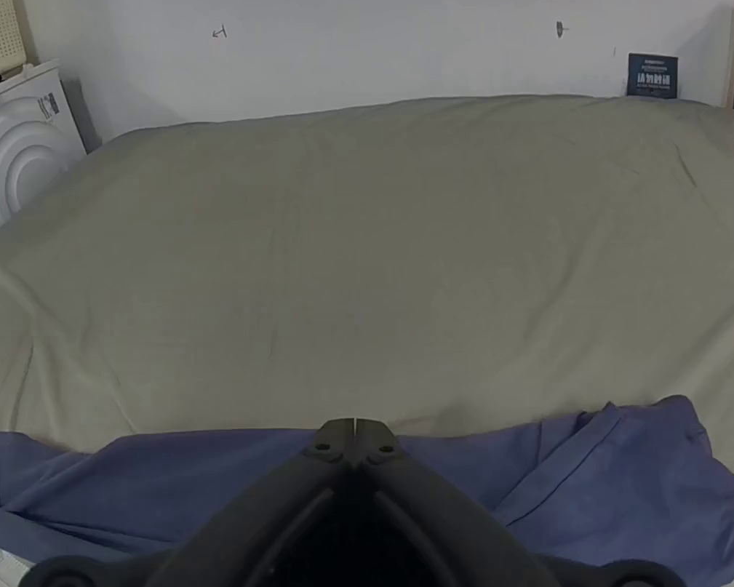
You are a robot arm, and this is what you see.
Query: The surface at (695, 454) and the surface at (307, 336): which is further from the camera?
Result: The surface at (307, 336)
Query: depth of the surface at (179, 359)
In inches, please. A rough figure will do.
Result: ~16 inches
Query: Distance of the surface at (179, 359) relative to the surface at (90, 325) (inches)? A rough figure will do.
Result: ~7 inches
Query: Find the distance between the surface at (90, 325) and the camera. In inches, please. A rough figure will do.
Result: ~18 inches
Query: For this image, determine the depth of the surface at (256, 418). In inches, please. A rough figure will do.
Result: ~14 inches
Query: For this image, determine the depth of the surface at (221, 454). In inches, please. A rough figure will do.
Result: ~11 inches
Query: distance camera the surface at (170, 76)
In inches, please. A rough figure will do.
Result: ~43 inches
